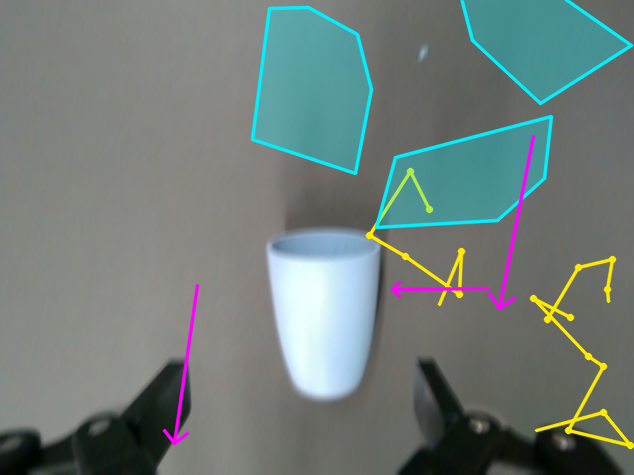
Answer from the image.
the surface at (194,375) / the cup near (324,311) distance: 134 mm
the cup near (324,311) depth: 251 mm
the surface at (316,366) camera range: 269 mm
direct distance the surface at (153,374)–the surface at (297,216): 172 mm
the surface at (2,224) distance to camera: 283 mm
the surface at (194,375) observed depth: 308 mm
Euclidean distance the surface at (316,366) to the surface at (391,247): 109 mm
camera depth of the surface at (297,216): 299 mm
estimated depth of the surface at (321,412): 320 mm
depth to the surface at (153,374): 305 mm
